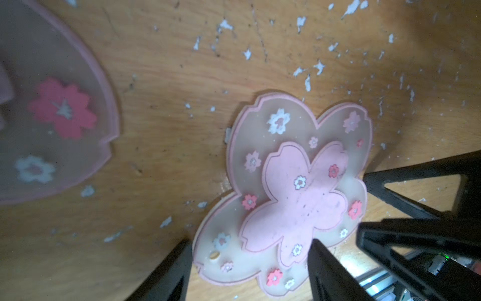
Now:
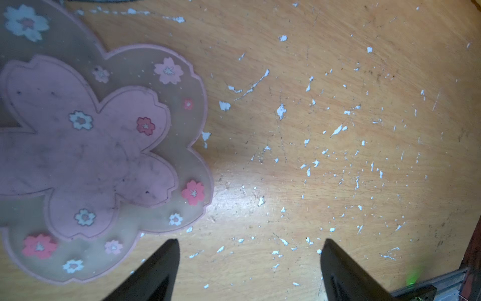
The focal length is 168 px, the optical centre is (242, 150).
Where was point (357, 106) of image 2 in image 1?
out of view
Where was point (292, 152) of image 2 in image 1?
[279, 43]
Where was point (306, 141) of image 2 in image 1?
[303, 23]
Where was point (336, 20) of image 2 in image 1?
out of view
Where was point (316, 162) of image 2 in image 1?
[321, 67]
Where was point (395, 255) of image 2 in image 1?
hidden
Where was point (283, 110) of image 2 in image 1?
out of view
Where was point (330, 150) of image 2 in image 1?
[344, 47]
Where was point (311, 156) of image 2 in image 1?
[313, 55]
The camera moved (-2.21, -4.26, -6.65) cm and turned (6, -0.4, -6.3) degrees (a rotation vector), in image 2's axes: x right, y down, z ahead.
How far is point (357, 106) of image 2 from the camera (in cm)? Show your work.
Match in image 1: out of view, so can't triangulate
Depth by eye ~ 17.9 cm
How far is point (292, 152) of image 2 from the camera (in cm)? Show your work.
Match in image 1: (279, 43)
Lens distortion: small, but non-square pixels can throw off triangulation
Depth by eye ~ 16.0 cm
